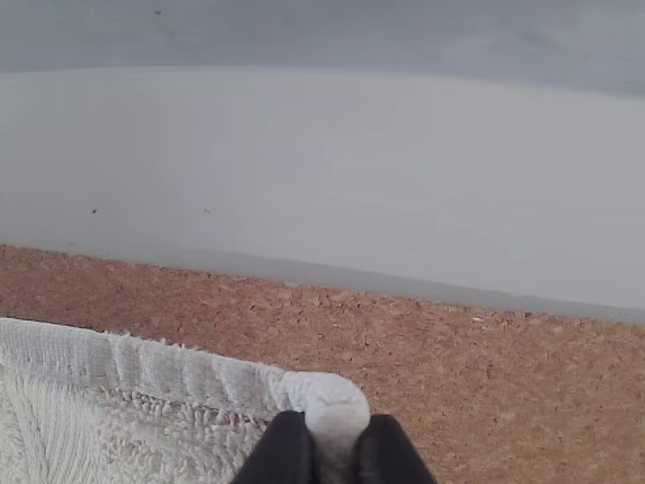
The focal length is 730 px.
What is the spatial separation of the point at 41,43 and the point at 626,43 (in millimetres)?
171

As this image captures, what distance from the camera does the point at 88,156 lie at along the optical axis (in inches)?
7.37

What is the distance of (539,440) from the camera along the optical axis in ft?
0.483

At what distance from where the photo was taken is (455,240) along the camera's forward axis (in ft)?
0.536

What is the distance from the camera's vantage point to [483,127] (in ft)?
0.551

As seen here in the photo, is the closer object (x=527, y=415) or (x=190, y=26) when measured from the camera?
(x=527, y=415)

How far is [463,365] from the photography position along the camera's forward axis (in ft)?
0.506

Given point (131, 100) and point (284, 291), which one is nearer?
point (284, 291)

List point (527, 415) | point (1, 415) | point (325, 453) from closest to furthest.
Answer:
point (325, 453)
point (527, 415)
point (1, 415)

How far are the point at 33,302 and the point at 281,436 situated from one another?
0.120 meters

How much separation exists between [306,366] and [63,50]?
0.398 feet

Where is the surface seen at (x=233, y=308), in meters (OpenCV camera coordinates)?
(-0.021, 0.015, 0.167)

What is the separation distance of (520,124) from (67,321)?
0.123 meters

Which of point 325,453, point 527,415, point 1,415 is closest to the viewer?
point 325,453

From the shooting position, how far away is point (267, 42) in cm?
18.4

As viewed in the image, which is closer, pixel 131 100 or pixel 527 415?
pixel 527 415

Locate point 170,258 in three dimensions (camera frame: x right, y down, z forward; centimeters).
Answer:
(-3.8, 0.4, 17.6)

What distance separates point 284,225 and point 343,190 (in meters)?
0.016

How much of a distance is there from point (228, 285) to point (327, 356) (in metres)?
0.029

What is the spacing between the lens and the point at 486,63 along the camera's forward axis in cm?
17.1

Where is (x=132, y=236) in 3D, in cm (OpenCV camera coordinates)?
(-4.9, -0.2, 17.9)

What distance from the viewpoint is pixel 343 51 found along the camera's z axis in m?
0.179

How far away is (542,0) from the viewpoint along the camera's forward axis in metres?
0.172
